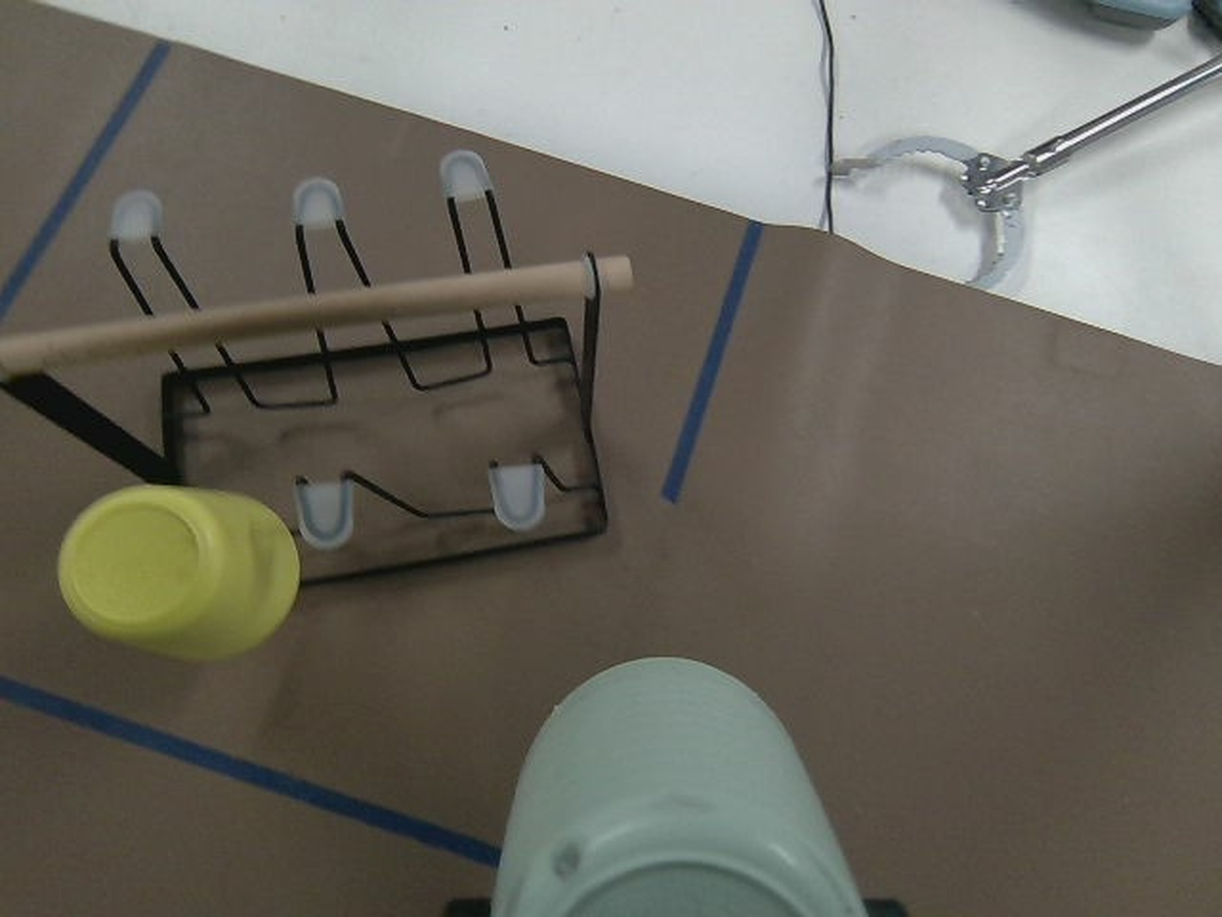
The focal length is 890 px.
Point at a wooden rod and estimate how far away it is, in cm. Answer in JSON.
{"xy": [35, 352], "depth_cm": 36.0}
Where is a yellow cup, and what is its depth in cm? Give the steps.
Position in the image: (172, 572)
Edge pixels: (59, 557), (296, 587)
Span in pixels = √((296 − 59)² + (587 − 557)²) = 239 px
Real span ≈ 9.0 cm
Depth = focal length × real span ÷ span in pixels = 890 × 9.0 ÷ 239 = 33.5 cm
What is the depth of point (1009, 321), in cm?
57.8
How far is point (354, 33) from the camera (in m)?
0.676
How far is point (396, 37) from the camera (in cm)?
68.2
